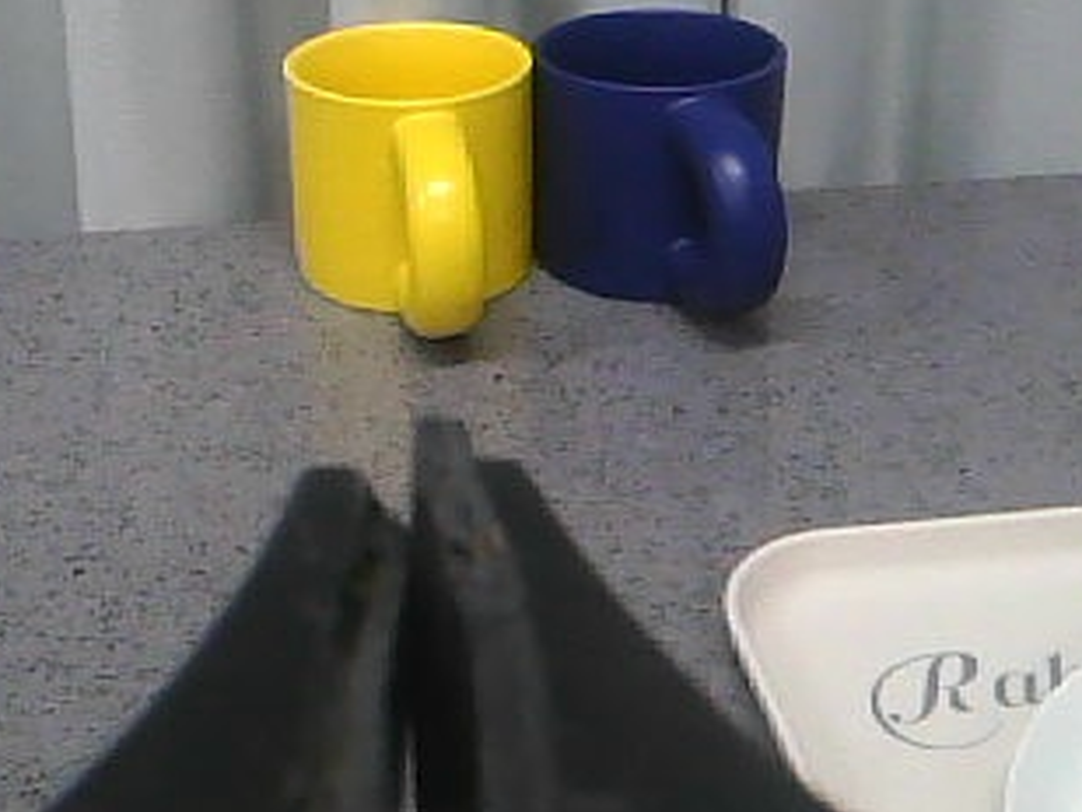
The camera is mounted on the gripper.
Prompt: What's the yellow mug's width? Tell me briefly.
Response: About 0.083 m, judging by the image.

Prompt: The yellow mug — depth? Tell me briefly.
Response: Its depth is about 0.569 m.

